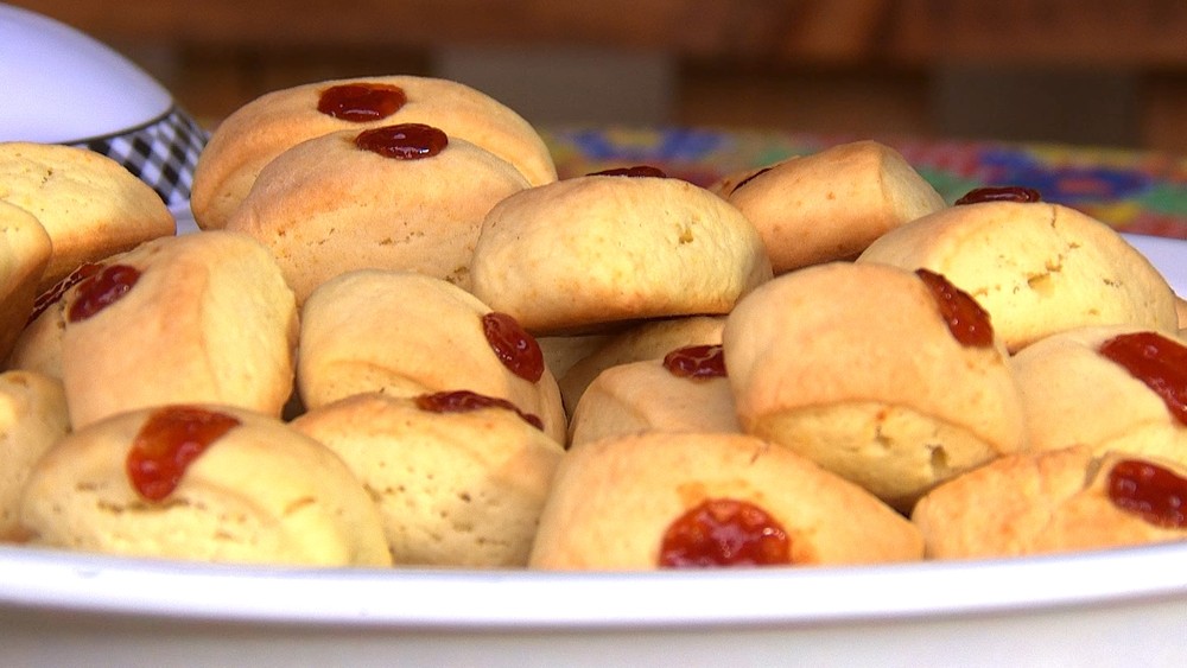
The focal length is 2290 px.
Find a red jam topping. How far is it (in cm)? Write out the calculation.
Position in the image: (724, 538)
Edge pixels: (662, 539), (786, 535)
Apparent span = sqrt((786 - 662)^2 + (539 - 535)^2) = 124 px
Physical span ≈ 1.7 cm
Depth = focal length * physical span / apparent span = 2290 * 1.7 / 124 = 31.4 cm
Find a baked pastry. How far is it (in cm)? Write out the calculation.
Position in the image: (710, 507)
Edge pixels: (546, 503), (916, 532)
Apparent span = sqrt((916 - 546)^2 + (532 - 503)^2) = 371 px
Physical span ≈ 5.1 cm
Depth = focal length * physical span / apparent span = 2290 * 5.1 / 371 = 31.5 cm
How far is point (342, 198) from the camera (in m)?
0.40
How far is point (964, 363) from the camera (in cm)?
33.2
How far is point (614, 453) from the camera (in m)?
0.32
